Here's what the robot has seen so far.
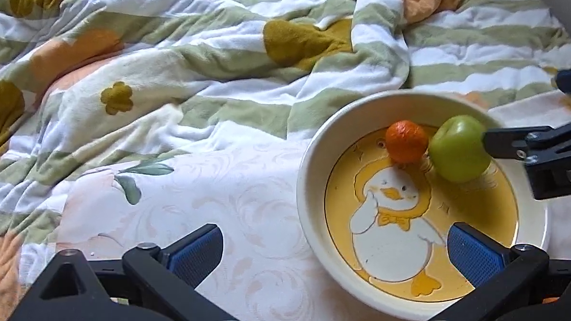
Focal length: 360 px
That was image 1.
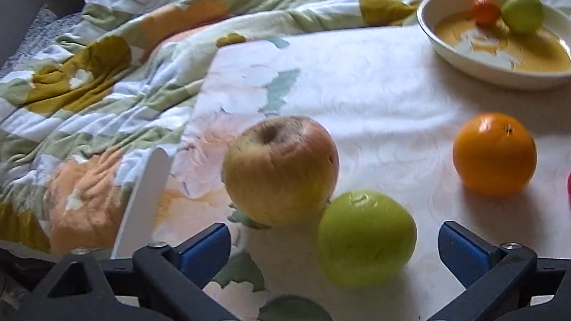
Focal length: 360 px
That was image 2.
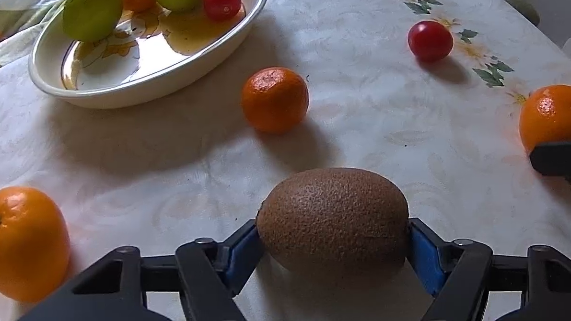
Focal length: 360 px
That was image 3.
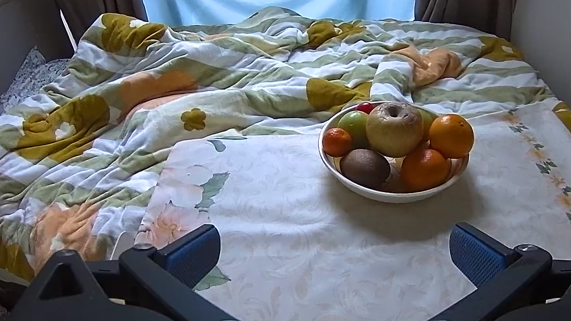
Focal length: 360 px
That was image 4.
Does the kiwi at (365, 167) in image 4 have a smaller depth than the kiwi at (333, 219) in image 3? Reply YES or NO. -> NO
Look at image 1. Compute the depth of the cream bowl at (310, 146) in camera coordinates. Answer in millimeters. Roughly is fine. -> 265
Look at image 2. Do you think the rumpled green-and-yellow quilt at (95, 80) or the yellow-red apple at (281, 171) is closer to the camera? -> yellow-red apple
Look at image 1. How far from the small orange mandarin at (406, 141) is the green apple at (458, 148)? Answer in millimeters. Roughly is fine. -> 41
